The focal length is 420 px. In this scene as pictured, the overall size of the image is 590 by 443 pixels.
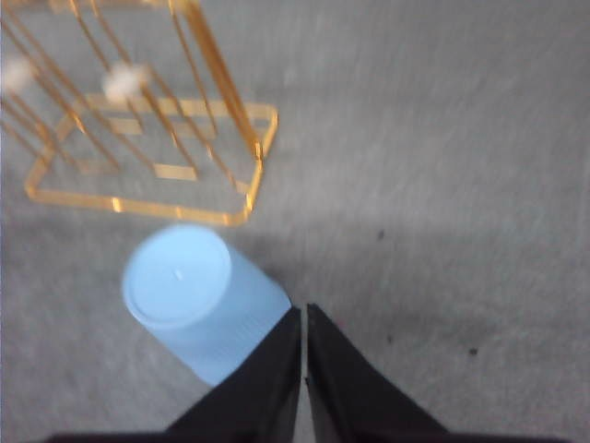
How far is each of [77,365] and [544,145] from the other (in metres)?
0.402

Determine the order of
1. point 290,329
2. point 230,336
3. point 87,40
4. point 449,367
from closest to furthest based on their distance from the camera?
point 290,329 < point 230,336 < point 449,367 < point 87,40

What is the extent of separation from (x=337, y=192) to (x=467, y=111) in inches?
5.46

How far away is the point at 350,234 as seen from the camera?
0.329 m

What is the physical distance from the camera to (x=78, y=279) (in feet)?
1.144

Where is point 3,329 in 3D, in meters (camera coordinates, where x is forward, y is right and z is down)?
(0.337, -0.242, 0.088)

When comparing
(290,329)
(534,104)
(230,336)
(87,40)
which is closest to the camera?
(290,329)

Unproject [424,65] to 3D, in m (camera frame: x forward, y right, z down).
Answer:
(0.407, 0.118, -0.151)

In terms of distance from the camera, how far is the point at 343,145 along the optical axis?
374 millimetres

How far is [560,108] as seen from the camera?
0.357 meters

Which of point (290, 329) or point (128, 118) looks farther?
point (128, 118)

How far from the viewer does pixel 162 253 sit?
221 mm

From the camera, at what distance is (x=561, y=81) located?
371mm

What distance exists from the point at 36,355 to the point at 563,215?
1.349ft

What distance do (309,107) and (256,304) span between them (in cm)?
22.8

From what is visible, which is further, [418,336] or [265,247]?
[265,247]

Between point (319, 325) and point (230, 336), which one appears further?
point (230, 336)

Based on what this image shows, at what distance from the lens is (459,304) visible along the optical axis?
0.290 metres

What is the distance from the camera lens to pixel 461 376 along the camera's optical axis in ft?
0.877

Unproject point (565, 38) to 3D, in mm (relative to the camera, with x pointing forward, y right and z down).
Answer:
(396, 249, -173)

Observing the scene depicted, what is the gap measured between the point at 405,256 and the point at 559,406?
131mm

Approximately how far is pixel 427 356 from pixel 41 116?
46.1 cm

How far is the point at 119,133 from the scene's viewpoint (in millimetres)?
429
